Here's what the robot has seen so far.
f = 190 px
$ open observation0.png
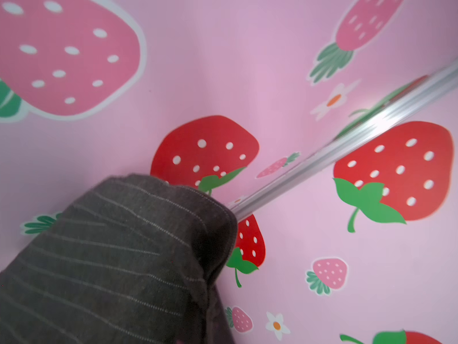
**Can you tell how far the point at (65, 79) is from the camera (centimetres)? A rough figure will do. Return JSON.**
{"estimate_cm": 9}

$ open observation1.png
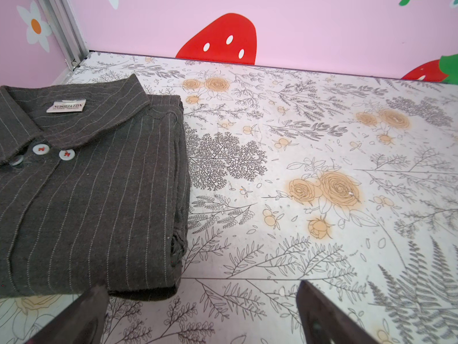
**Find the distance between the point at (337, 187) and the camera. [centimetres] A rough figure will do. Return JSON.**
{"estimate_cm": 22}

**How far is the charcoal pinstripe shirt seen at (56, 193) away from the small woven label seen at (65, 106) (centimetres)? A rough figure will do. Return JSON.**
{"estimate_cm": 11}

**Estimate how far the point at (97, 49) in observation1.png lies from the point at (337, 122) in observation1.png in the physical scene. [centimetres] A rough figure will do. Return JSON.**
{"estimate_cm": 44}

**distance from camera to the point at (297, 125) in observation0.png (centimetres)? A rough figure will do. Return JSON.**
{"estimate_cm": 29}

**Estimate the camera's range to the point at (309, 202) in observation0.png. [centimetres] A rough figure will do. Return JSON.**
{"estimate_cm": 49}

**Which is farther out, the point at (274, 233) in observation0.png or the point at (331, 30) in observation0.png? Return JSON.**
{"estimate": "point at (274, 233) in observation0.png"}

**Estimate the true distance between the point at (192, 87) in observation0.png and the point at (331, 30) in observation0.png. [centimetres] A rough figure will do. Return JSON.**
{"estimate_cm": 12}

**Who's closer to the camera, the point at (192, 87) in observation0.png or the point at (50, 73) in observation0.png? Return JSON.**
{"estimate": "point at (50, 73) in observation0.png"}

